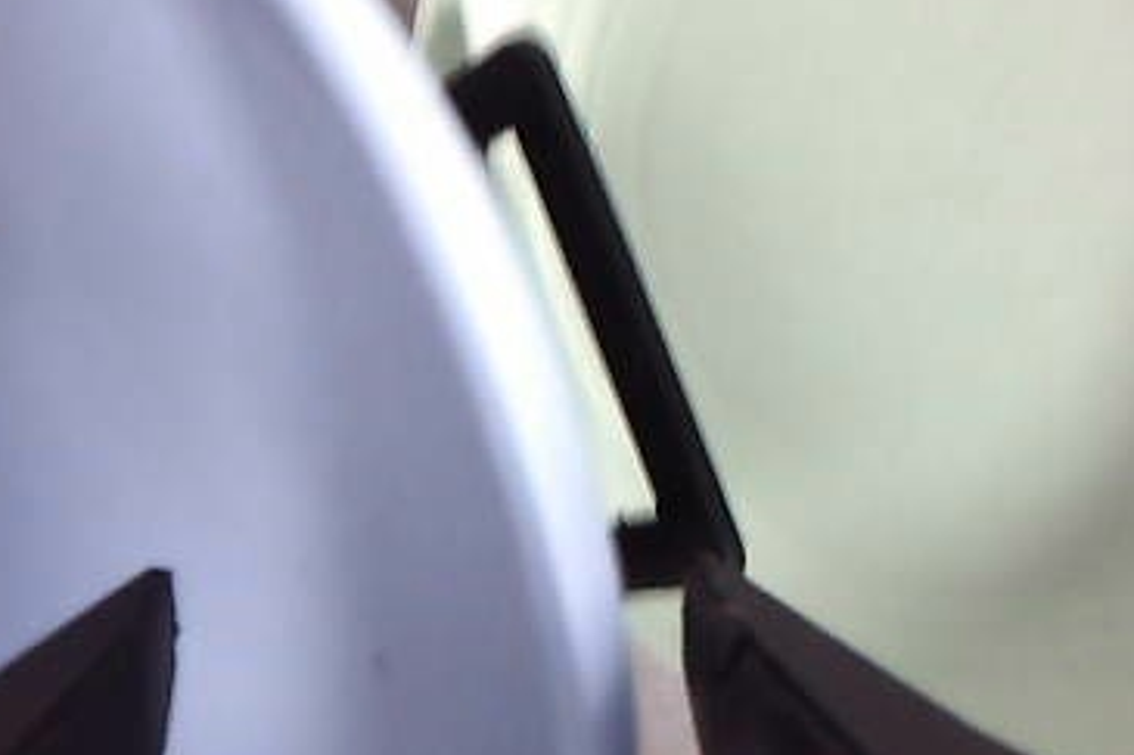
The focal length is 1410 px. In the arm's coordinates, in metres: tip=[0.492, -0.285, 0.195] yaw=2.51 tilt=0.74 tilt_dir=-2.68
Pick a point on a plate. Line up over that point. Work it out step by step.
Plate: pixel (66, 259)
Where the gripper would land: (310, 681)
Offset right in the picture ≈ -0.027 m
Offset up in the picture ≈ 0.052 m
Picture right, in the arm's axes = (cos(yaw), sin(yaw)) = (cos(2.51), sin(2.51)) = (-0.807, 0.590)
Picture up, in the arm's axes = (-sin(yaw), cos(yaw)) = (-0.590, -0.807)
Move = offset right × picture right + offset up × picture up = -0.027 × (-0.807, 0.590) + 0.052 × (-0.590, -0.807) = (-0.009, -0.058) m
Goal = tip + move = (0.492, -0.285) + (-0.009, -0.058) = (0.483, -0.343) m
Distance to move = √((-0.009)² + (-0.058)²) = 0.059 m
Already lined up (within 0.02 m)? 0.059 ≥ 0.02, so no
